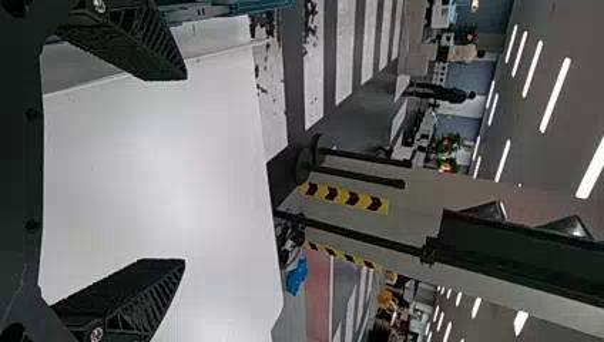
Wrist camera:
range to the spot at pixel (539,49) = 265.7 inches
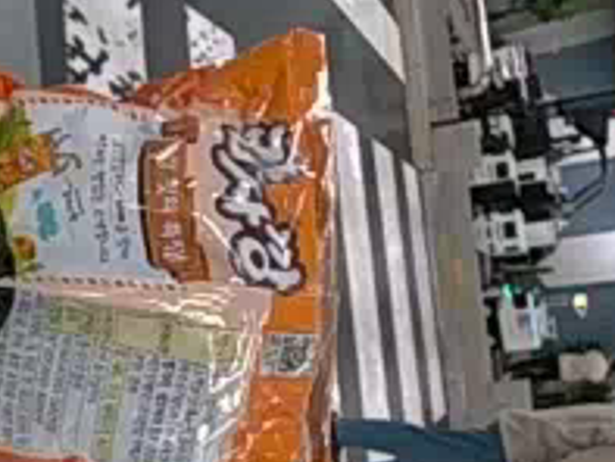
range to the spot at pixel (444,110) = 275.1 inches
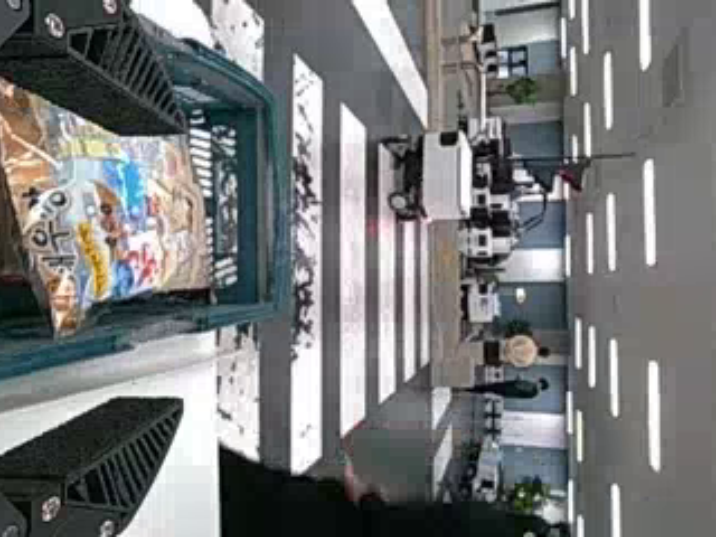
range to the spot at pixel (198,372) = 23.0 inches
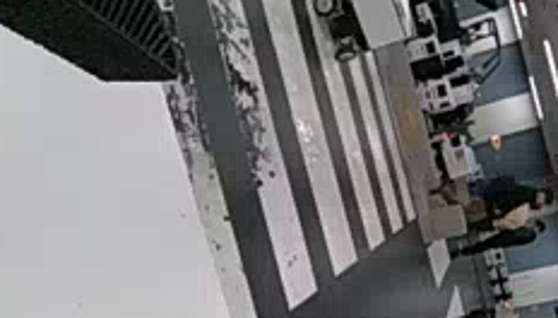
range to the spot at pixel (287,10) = 147.0 inches
